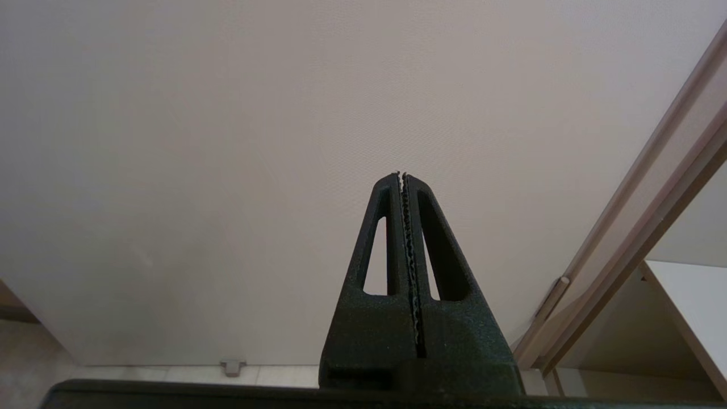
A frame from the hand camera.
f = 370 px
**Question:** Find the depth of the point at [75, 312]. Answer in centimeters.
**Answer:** Around 65.8 cm.

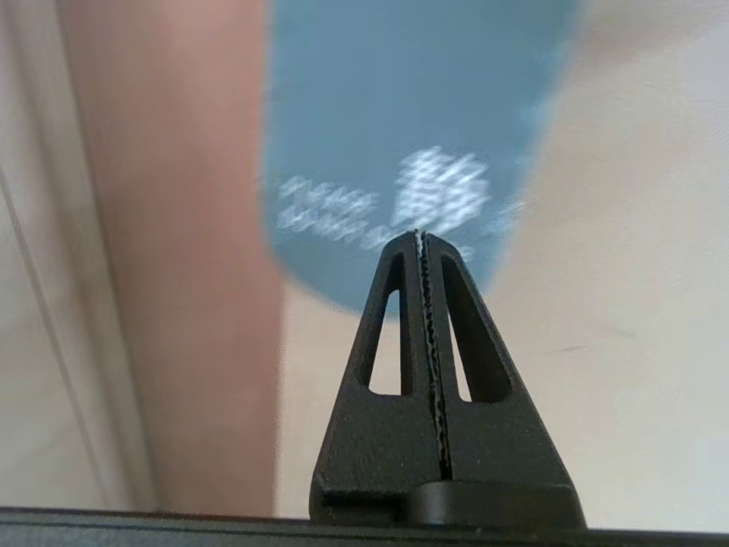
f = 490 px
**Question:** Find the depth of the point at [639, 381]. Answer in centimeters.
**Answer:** Around 23.5 cm.

